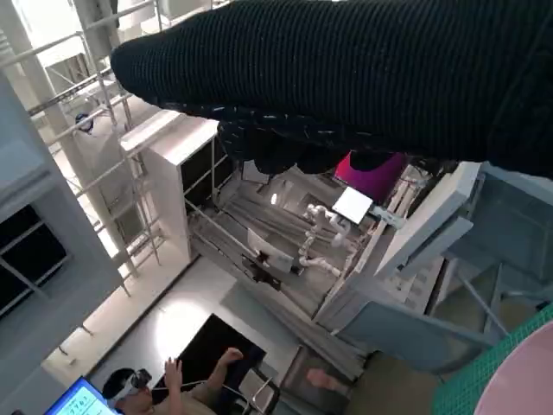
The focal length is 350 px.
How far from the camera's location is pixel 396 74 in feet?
0.206

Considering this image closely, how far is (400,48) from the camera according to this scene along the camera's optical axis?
0.062 m

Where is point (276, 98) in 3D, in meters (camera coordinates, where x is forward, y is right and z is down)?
(0.073, 0.000, -0.023)

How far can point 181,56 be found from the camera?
0.254 ft

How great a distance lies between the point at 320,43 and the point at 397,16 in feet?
0.046

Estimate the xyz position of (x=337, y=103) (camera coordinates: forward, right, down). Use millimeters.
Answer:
(69, 12, -20)

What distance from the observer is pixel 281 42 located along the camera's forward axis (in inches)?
2.70

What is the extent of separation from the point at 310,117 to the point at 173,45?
36 mm

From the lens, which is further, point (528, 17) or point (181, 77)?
point (181, 77)

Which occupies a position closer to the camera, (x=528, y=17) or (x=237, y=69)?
(x=528, y=17)

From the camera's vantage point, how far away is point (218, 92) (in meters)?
0.077

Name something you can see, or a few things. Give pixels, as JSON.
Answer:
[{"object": "person", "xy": [174, 396]}]

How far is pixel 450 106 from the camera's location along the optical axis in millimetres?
61

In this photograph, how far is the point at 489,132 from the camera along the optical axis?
0.061 m

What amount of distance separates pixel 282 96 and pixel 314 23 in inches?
0.59

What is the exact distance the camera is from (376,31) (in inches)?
2.49

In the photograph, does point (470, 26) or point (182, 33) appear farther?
point (182, 33)
